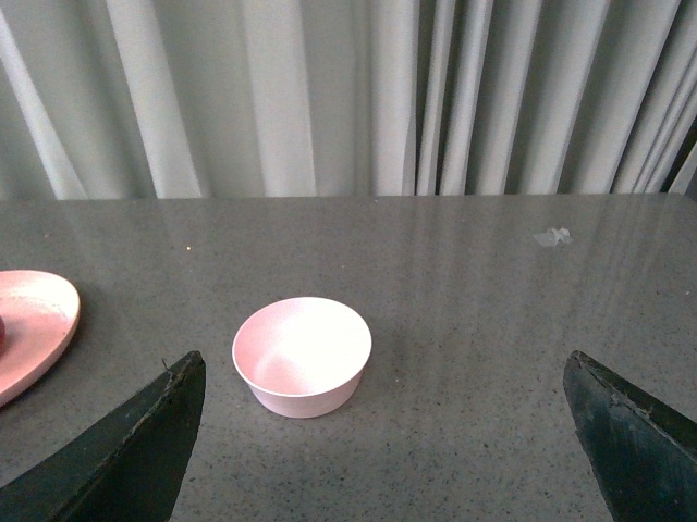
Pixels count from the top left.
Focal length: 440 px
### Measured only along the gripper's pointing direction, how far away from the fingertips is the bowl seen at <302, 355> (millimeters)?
approximately 250 mm

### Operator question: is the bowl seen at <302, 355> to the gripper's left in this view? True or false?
true

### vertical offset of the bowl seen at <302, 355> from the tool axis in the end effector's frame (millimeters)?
down 220 mm

